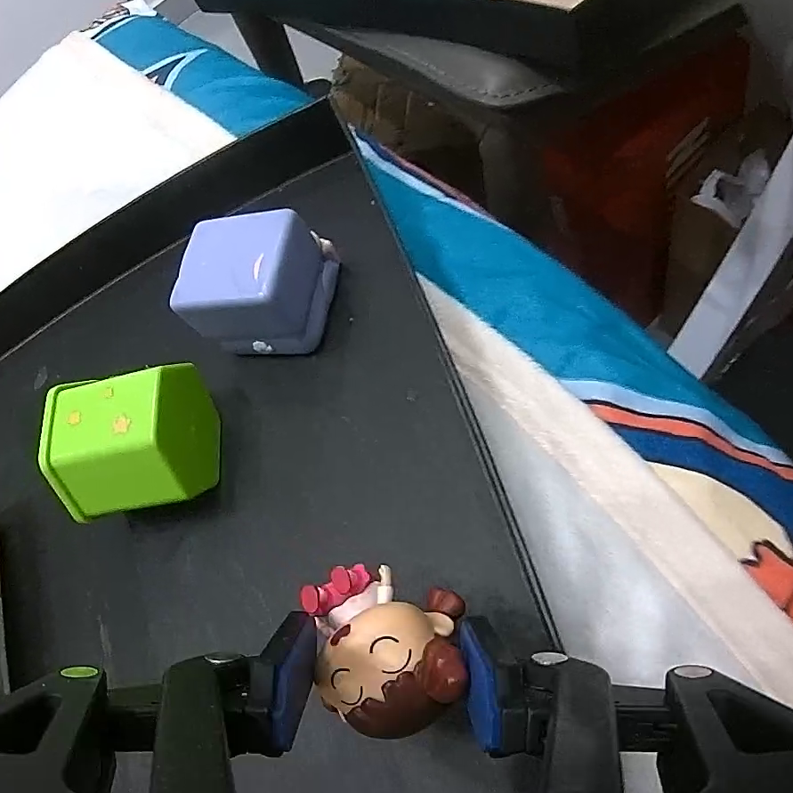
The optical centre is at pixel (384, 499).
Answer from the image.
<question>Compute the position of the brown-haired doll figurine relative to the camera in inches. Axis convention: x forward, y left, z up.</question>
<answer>(4.9, 0.0, -1.5)</answer>
